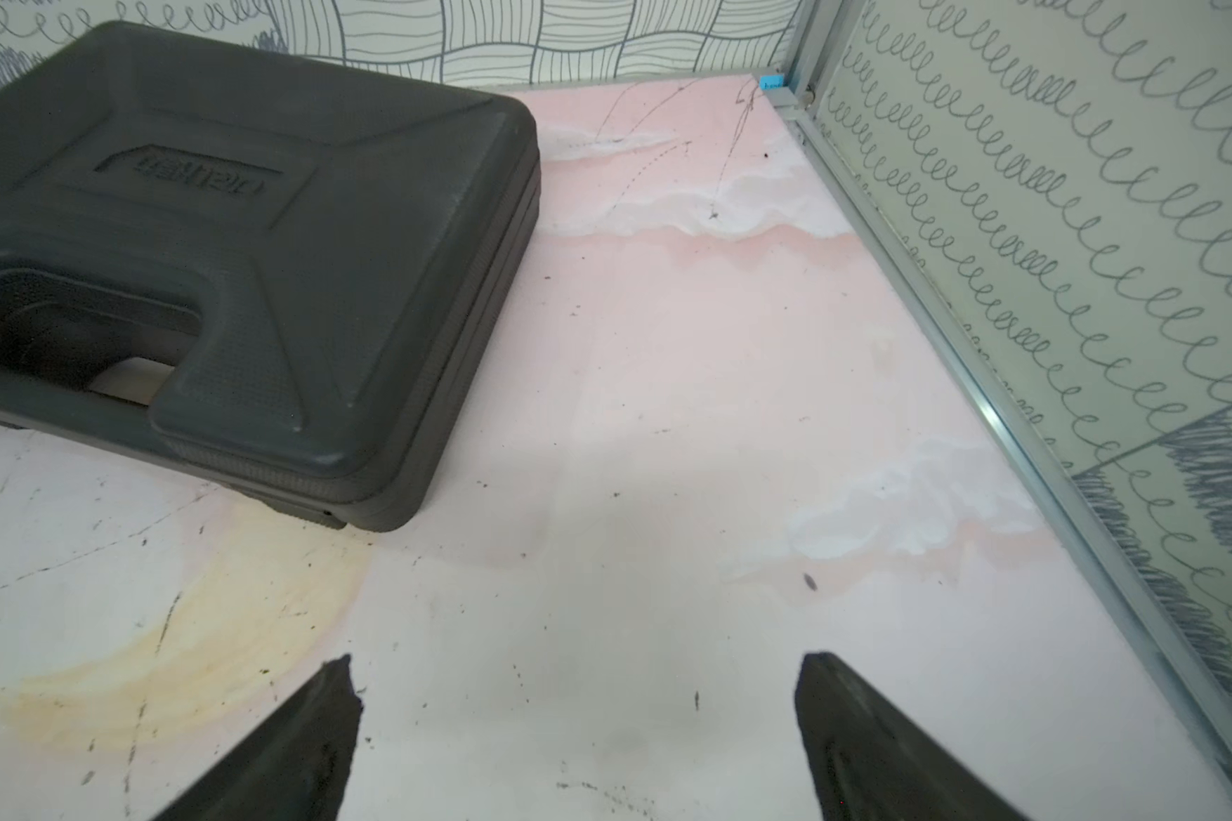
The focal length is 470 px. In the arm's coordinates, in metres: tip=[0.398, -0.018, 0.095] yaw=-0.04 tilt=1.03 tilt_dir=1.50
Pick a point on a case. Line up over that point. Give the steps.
Case: pixel (220, 254)
Where the gripper would land: (565, 705)
Gap right in the picture ~ -0.123 m
Gap up in the picture ~ 0.121 m
Picture right, in the arm's axes = (cos(yaw), sin(yaw)) = (cos(-0.04), sin(-0.04)) = (0.999, -0.040)
Picture up, in the arm's axes = (-sin(yaw), cos(yaw)) = (0.040, 0.999)
Move = gap right * picture right + gap up * picture up = -0.123 * (0.999, -0.040) + 0.121 * (0.040, 0.999) = (-0.118, 0.126) m
Target = tip + move = (0.398, -0.018) + (-0.118, 0.126) = (0.280, 0.108) m
Distance to move = sqrt((-0.118)**2 + 0.126**2) = 0.173 m
Already lined up (within 0.02 m)? 0.173 >= 0.02, so no
